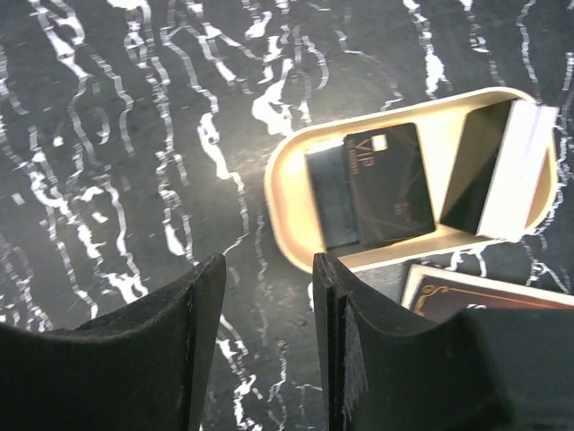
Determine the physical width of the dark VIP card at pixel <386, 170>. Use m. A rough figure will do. The physical width of the dark VIP card at pixel <386, 170> comes out to 0.06 m.
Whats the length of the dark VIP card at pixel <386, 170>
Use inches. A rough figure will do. Lengthwise, the dark VIP card at pixel <386, 170> comes in at around 3 in.
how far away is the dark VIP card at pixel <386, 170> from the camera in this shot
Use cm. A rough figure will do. From the lens, the dark VIP card at pixel <386, 170> is about 26 cm away.
